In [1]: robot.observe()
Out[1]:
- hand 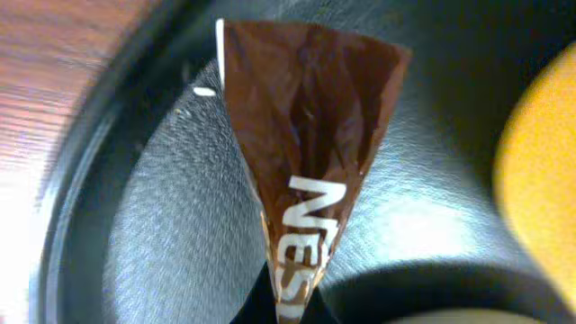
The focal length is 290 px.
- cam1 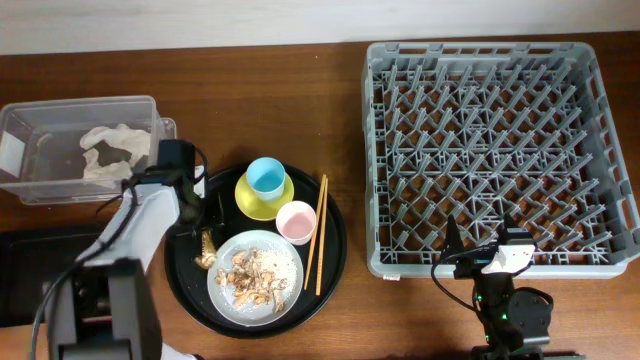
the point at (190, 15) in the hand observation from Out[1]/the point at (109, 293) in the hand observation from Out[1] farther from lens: point at (109, 293) in the hand observation from Out[1]
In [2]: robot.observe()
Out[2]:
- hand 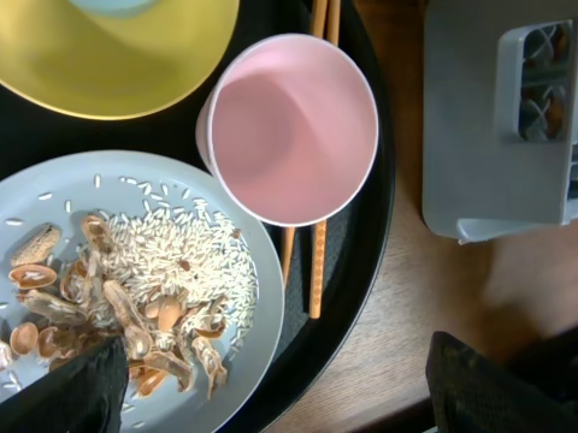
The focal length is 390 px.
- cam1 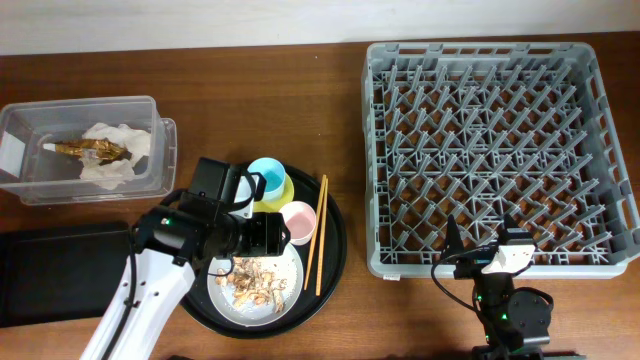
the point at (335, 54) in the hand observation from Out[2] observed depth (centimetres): 16.5
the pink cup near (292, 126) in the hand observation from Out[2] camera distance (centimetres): 23.0
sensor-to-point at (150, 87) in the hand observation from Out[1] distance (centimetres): 9.3
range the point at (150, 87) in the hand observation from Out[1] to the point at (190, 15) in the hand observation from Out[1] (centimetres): 2.6
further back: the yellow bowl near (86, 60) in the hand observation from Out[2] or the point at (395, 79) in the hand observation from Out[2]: point at (395, 79) in the hand observation from Out[2]
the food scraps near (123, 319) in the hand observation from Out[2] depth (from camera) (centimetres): 21.6
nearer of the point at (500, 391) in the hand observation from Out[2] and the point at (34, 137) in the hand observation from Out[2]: point at (500, 391) in the hand observation from Out[2]
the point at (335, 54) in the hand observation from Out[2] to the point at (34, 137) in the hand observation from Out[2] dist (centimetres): 15.7
